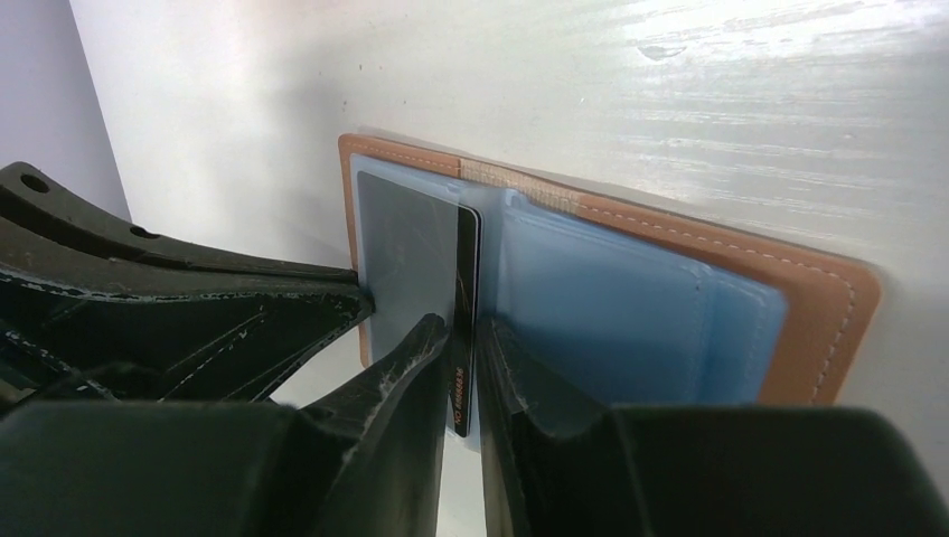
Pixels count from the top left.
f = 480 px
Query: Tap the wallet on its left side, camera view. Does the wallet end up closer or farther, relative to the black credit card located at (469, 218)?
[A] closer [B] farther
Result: [B] farther
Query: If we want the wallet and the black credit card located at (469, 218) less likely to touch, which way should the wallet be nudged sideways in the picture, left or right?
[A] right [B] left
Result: [A] right
